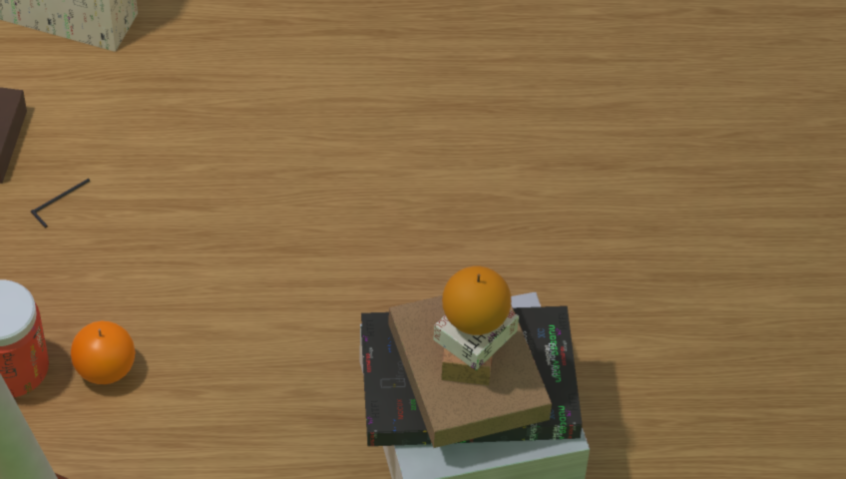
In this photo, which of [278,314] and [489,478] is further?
[278,314]

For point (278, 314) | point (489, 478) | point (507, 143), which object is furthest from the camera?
point (507, 143)

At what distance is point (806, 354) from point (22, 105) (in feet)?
2.89

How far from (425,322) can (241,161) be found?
0.38 metres

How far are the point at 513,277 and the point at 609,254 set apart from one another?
0.11 metres

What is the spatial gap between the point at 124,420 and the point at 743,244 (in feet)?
2.22

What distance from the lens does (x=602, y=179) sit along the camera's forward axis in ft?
7.82

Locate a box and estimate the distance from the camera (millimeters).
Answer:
(464,401), 2057 millimeters

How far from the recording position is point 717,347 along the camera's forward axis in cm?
225.0

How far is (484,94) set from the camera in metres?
2.45

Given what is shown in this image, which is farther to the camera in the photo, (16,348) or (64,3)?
(64,3)

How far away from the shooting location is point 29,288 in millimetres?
2271

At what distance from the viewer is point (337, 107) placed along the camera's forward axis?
2434mm

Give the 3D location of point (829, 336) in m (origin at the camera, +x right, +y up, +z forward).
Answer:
(0.418, -0.100, 2.263)

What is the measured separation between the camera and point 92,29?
2458mm

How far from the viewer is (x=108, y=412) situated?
2.18 m

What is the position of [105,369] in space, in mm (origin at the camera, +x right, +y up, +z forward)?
(-312, -128, 2163)

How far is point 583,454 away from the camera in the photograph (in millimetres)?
2097
